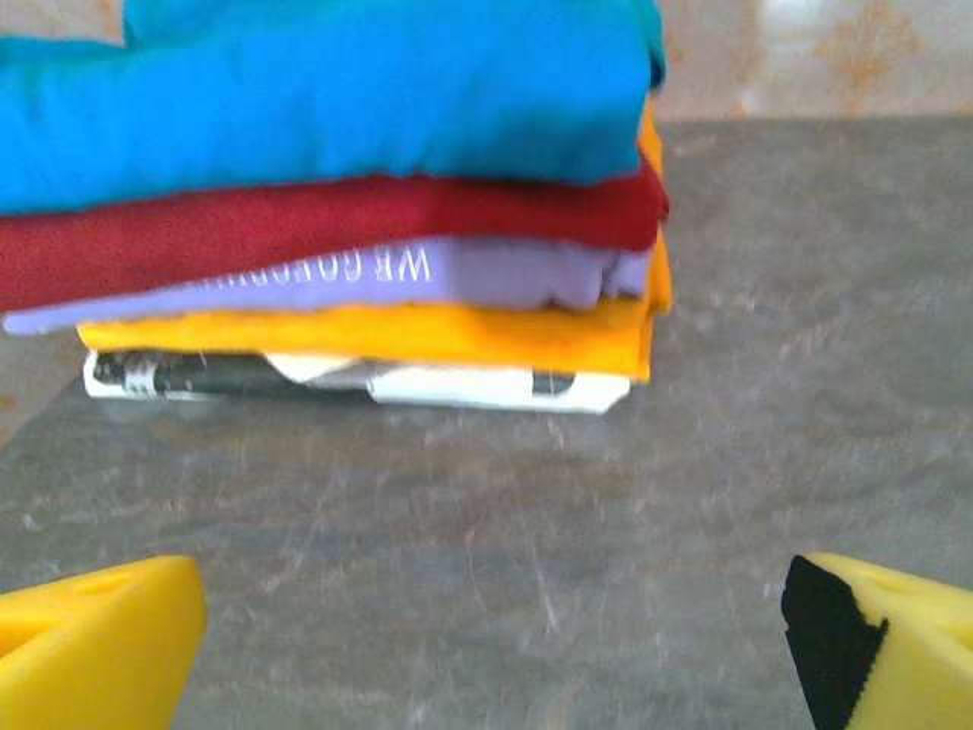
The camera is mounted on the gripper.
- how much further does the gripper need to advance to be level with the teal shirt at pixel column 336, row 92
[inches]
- 3.8 inches
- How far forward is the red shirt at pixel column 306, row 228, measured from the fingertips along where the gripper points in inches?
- 4.4 inches
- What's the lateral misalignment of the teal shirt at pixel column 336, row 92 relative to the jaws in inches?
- Left 1.5 inches
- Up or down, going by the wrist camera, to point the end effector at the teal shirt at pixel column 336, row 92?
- Up
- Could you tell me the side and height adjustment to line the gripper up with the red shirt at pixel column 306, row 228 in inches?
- Left 2.2 inches; up 1.2 inches
